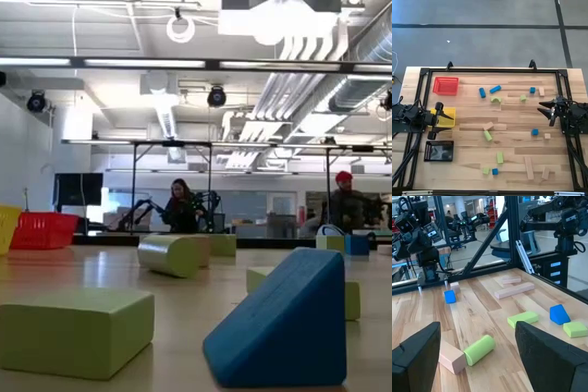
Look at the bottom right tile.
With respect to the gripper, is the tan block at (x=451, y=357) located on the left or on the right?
left
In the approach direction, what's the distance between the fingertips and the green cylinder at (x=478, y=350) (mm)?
173mm
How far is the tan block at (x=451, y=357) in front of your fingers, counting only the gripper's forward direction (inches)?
6.2in
